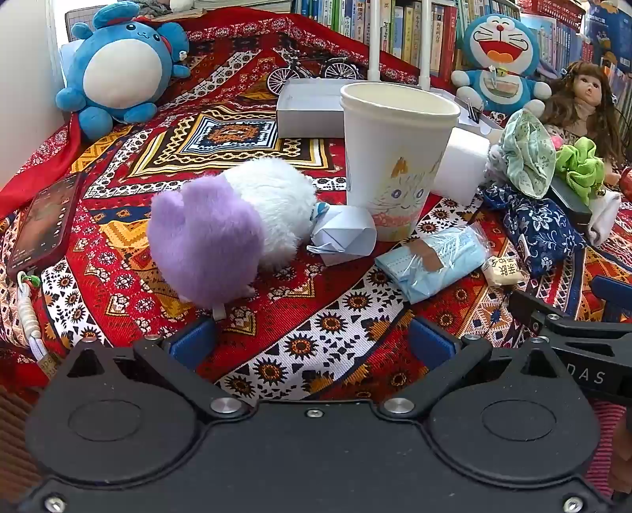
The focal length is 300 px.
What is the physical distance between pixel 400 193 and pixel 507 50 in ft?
1.738

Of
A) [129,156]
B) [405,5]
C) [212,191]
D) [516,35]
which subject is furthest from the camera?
[405,5]

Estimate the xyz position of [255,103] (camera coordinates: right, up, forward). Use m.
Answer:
(-0.099, 0.246, 0.450)

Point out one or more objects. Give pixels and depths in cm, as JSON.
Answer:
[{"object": "purple-white plush", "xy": [225, 233], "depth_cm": 13.2}]

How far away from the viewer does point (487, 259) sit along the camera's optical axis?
178mm

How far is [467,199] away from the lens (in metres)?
0.234

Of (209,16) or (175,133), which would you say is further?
(209,16)

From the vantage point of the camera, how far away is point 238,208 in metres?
0.137

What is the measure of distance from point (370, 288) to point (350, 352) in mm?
44

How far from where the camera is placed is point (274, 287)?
0.173 m

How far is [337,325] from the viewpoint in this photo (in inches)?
6.06

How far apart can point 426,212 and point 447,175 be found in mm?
40

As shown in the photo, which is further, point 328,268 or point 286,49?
point 286,49

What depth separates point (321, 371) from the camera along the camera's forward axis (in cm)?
13.8

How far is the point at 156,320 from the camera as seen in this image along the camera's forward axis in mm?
151

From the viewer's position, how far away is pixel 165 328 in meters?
0.147

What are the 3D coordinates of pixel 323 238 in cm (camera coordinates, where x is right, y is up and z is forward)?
(0.6, 0.6, 17.3)

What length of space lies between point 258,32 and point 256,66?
0.237 feet
